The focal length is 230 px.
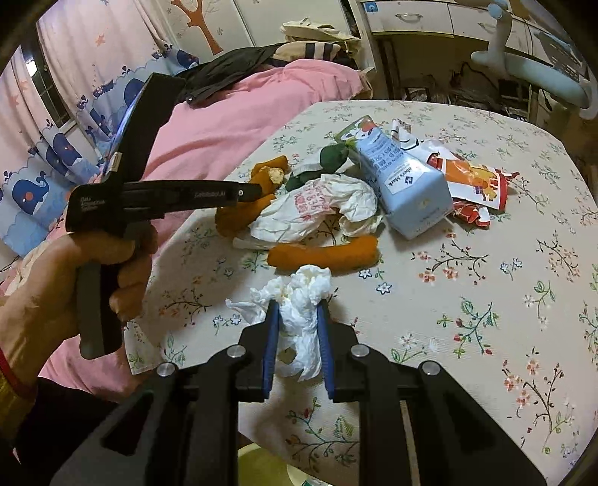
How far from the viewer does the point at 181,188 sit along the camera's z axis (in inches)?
4.95

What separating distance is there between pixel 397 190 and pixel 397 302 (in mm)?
70

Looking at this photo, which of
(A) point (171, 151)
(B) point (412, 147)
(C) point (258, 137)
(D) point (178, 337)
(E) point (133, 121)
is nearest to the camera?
(E) point (133, 121)

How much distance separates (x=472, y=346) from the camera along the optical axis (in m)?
0.095

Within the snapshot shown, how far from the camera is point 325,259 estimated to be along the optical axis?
156 mm

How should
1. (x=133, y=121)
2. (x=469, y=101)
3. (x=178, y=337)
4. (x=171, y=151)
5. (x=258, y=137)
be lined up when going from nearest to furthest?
1. (x=133, y=121)
2. (x=178, y=337)
3. (x=171, y=151)
4. (x=258, y=137)
5. (x=469, y=101)

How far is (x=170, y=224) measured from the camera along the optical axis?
10.37 inches

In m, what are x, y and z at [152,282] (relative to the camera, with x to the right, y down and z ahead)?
(-0.157, 0.040, 0.209)

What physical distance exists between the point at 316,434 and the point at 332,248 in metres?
0.120

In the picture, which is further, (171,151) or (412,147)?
(171,151)

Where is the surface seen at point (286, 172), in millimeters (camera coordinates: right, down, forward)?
(-14, -85, 271)

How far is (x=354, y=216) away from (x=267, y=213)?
0.071 m

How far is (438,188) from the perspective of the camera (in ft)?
0.415

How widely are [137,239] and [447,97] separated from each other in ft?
5.231

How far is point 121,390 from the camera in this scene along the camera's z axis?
0.178m

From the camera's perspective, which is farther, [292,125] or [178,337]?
[292,125]

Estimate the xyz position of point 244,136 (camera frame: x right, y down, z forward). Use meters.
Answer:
(-0.093, -0.183, 0.360)

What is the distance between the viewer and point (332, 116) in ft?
1.164

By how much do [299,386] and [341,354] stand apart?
0.058 m

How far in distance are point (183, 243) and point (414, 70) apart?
5.738 feet

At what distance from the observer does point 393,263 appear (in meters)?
0.152

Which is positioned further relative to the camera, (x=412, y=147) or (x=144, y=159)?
(x=412, y=147)

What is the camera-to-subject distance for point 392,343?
0.116 metres
